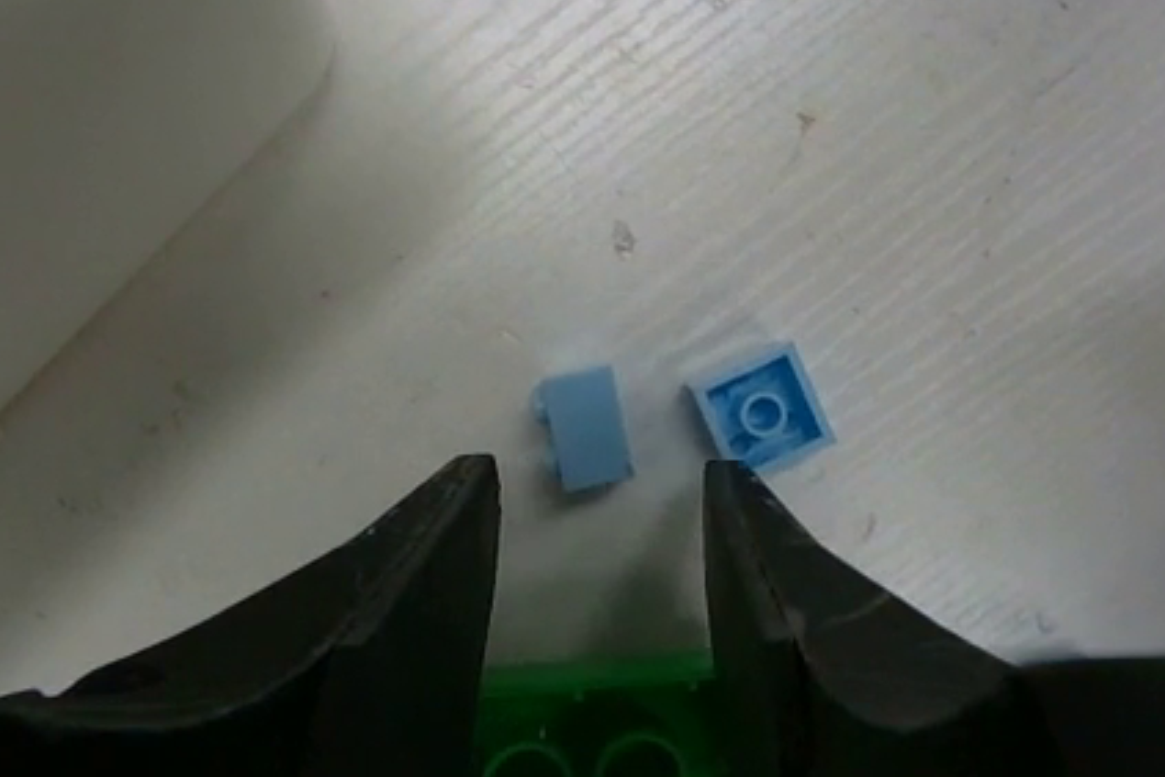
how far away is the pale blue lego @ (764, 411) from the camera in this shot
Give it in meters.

0.159

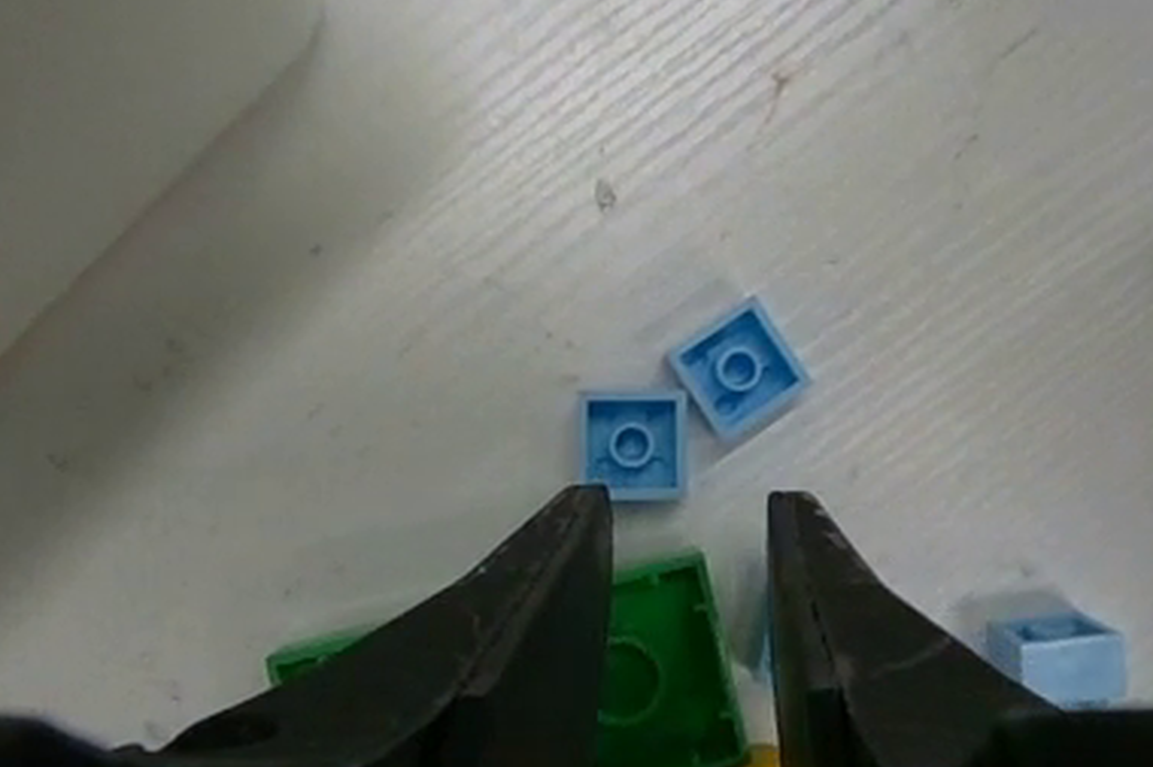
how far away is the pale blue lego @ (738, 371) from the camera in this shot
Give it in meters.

0.180

